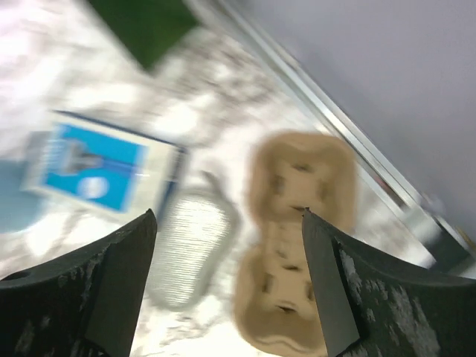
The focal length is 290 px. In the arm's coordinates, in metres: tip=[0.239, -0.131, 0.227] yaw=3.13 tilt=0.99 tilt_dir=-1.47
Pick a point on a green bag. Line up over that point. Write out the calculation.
Green bag: pixel (149, 26)
Spot straight below the gripper: (261, 214)
Offset right in the picture ~ -0.141 m
Offset up in the picture ~ 0.240 m
Picture right, in the arm's axes = (cos(yaw), sin(yaw)) = (cos(3.13), sin(3.13)) = (-1.000, 0.012)
Picture up, in the arm's axes = (-sin(yaw), cos(yaw)) = (-0.012, -1.000)
Move = offset right * picture right + offset up * picture up = -0.141 * (-1.000, 0.012) + 0.240 * (-0.012, -1.000) = (0.138, -0.242) m
Target = tip + move = (0.239, -0.131) + (0.138, -0.242) = (0.377, -0.373) m
Distance to move = sqrt(0.138**2 + (-0.242)**2) = 0.279 m
Lined up before moving (within 0.02 m)? 0.279 >= 0.02, so no
